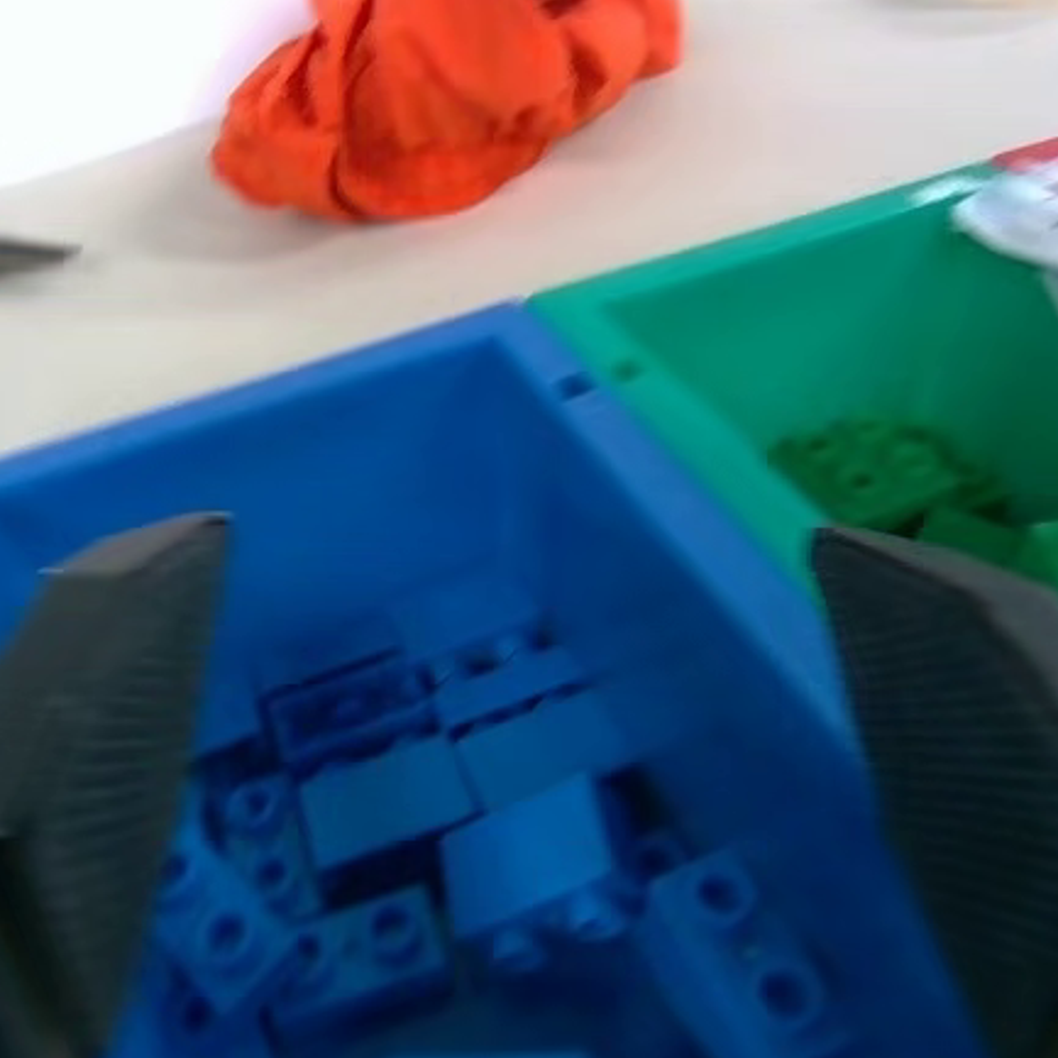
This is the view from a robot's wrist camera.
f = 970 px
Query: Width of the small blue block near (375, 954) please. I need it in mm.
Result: ~17 mm
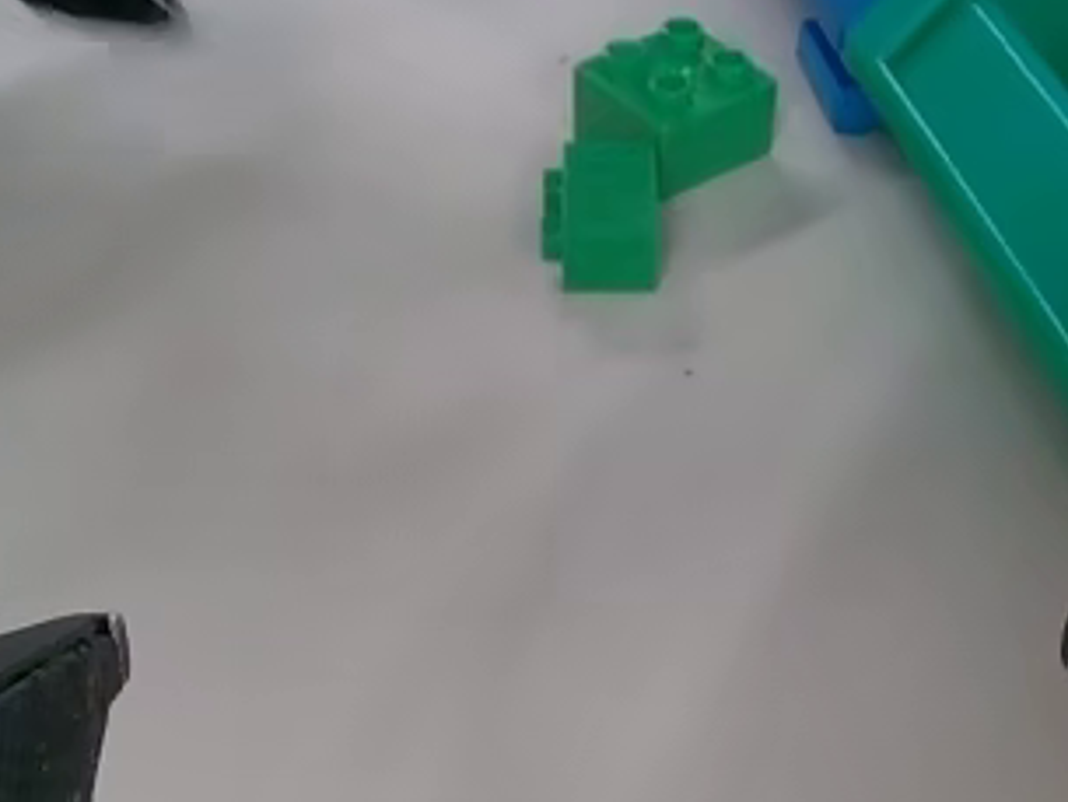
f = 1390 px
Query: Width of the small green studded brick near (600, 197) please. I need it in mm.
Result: ~24 mm
